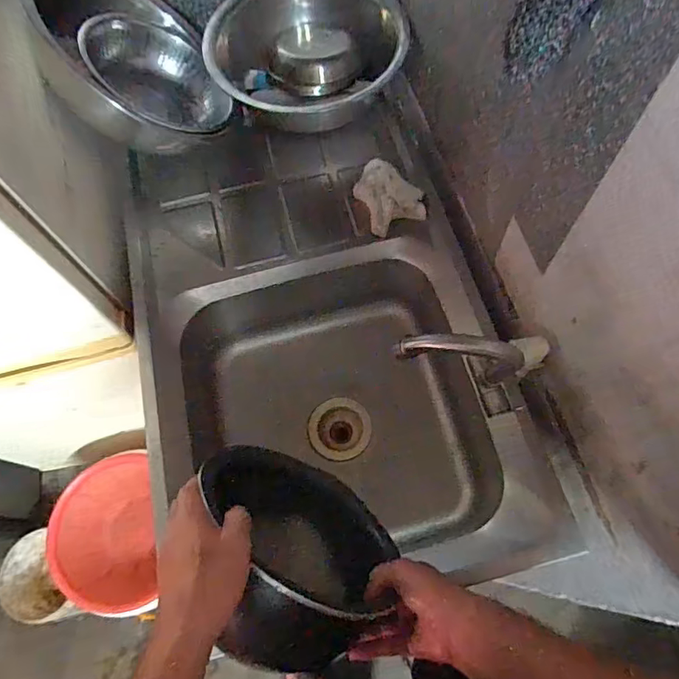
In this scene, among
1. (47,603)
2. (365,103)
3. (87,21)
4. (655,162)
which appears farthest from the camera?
(47,603)

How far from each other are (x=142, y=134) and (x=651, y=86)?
68.5 centimetres

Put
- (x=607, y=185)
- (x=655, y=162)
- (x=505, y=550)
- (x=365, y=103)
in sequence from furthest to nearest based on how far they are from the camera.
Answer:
1. (x=365, y=103)
2. (x=505, y=550)
3. (x=607, y=185)
4. (x=655, y=162)

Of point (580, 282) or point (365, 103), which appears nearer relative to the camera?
point (580, 282)

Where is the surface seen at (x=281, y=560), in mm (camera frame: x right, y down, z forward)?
(-68, 259, 577)

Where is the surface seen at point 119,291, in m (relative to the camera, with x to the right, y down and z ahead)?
(-0.353, -0.077, 0.787)

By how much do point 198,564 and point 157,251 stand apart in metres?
0.559

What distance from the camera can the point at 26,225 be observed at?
0.573m

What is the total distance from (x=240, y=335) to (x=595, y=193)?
0.598m

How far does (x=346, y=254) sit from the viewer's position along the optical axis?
2.562 ft

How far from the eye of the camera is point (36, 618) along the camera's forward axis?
122.5cm

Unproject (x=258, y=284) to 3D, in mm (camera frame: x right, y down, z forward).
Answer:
(-129, -88, 785)

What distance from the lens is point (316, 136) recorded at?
867 mm

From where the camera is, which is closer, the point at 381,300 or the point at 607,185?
the point at 607,185

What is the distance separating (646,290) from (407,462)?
0.510m

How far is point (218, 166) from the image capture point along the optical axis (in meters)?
0.854

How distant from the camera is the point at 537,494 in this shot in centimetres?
61.7

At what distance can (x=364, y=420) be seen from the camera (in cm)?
86.0

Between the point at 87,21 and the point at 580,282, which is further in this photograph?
the point at 87,21

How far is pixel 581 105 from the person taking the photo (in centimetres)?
44.1

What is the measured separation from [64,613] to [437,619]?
116.7 centimetres

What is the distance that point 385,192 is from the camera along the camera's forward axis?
0.775m

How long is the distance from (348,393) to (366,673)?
0.822m
